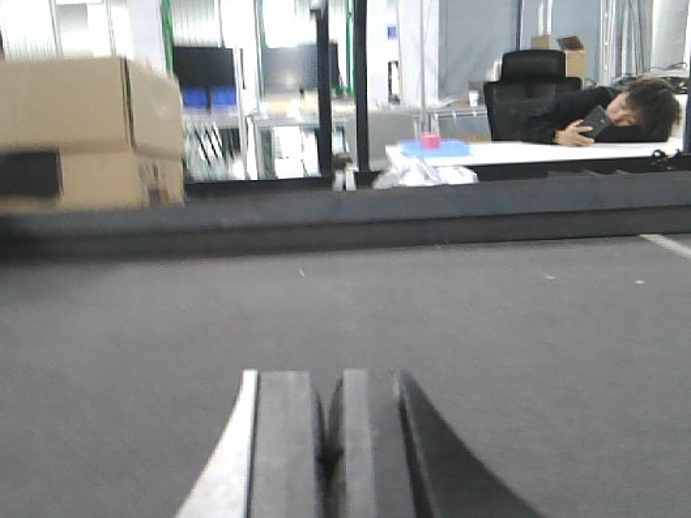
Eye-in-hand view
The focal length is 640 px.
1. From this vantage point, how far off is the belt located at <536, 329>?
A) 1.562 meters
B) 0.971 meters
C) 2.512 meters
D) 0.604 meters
D) 0.604 meters
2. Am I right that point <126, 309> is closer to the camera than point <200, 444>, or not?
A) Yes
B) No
B) No
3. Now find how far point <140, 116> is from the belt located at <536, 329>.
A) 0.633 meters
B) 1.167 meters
A) 0.633 meters
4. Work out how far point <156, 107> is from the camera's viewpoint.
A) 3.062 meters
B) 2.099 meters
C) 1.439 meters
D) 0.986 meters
D) 0.986 meters
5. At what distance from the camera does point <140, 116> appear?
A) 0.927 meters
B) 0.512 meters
A) 0.927 meters
